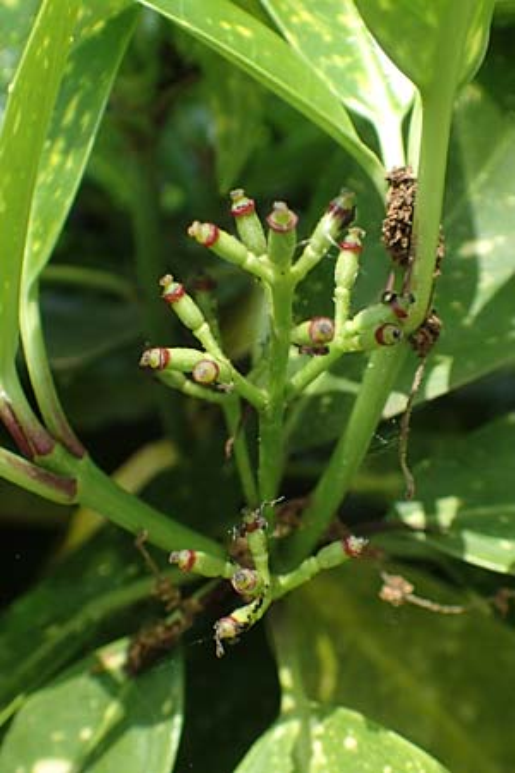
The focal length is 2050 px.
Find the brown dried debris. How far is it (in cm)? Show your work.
Position in the image: (400, 215)
Opposite edges: (399, 265), (402, 167)
Apparent span = √((402 − 399)² + (265 − 167)²) = 98 px
True span ≈ 1.1 cm
Distance = focal length × true span / apparent span = 2050 × 1.1 / 98 = 23.0 cm
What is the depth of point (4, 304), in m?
0.23
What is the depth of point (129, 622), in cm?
28.3
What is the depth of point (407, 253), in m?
0.23
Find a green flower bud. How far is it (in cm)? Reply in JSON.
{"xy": [282, 234], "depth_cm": 21.3}
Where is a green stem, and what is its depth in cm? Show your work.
Position in the image: (418, 313)
Opposite edges: (304, 555), (459, 4)
Apparent span = √((459 − 304)² + (555 − 4)²) = 572 px
True span ≈ 6.6 cm
Distance = focal length × true span / apparent span = 2050 × 6.6 / 572 = 23.7 cm
